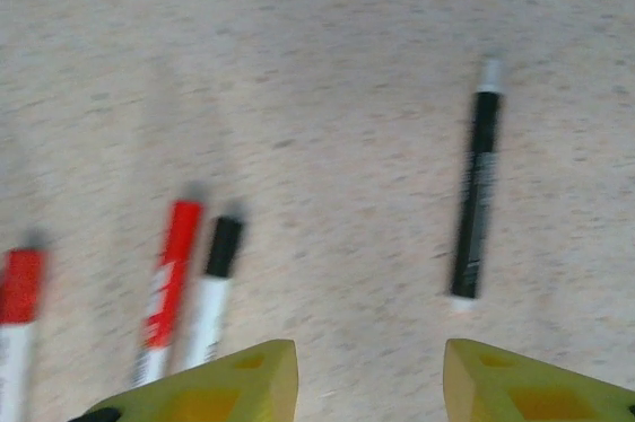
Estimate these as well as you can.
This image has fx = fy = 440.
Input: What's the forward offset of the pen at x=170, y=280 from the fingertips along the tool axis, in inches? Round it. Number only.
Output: 4
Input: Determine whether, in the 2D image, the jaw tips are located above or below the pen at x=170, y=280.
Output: Below.
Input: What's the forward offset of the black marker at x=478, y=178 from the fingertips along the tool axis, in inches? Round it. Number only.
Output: 6
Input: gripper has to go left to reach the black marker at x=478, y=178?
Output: No.
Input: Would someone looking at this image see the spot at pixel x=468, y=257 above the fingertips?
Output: Yes.
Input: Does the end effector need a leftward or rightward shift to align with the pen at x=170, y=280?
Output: left
